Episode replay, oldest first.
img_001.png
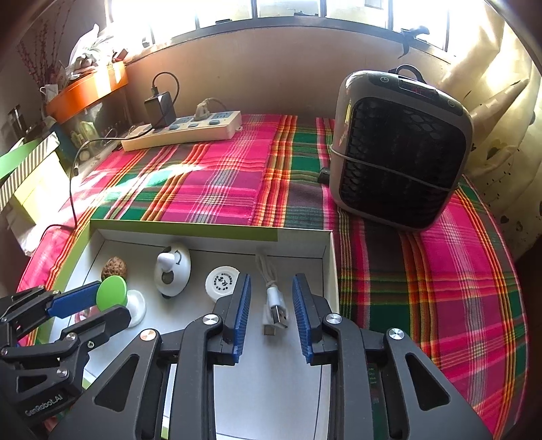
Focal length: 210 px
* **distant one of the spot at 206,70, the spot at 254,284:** the spot at 206,70
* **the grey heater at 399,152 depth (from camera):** 123 mm
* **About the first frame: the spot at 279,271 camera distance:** 157 mm
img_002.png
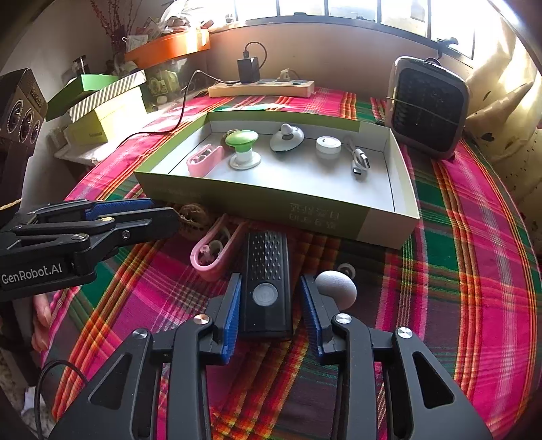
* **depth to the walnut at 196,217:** 140 mm
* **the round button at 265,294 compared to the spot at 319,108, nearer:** the round button at 265,294
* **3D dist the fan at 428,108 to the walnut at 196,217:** 293 mm
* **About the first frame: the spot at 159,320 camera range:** 133 mm
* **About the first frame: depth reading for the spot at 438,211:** 134 mm
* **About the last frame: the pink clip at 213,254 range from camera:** 136 mm
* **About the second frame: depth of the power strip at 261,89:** 390 mm
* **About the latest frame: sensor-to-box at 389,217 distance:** 115 mm
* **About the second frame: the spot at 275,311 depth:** 93 mm
